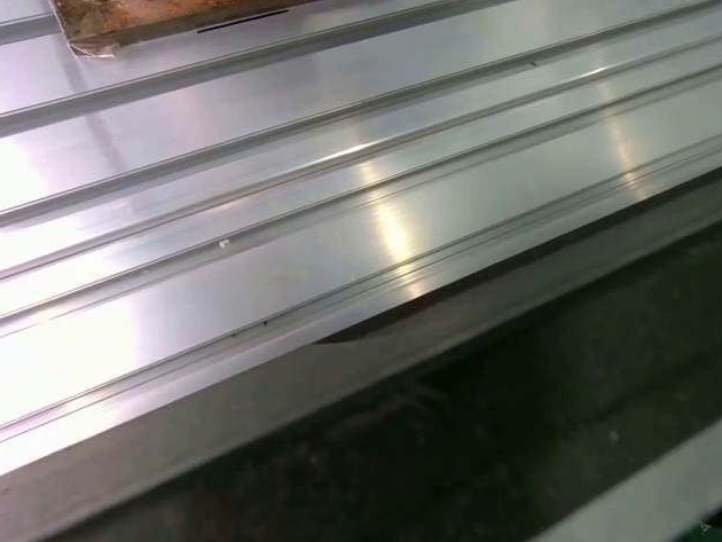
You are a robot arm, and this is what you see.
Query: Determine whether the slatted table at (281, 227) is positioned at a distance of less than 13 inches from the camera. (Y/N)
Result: Y.
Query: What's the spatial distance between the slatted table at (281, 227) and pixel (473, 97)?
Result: About 4.8 inches.
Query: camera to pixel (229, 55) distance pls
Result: About 8.3 inches.
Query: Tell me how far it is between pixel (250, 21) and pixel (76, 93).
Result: About 3.3 inches.
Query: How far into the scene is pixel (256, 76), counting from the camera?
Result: About 8.4 inches.
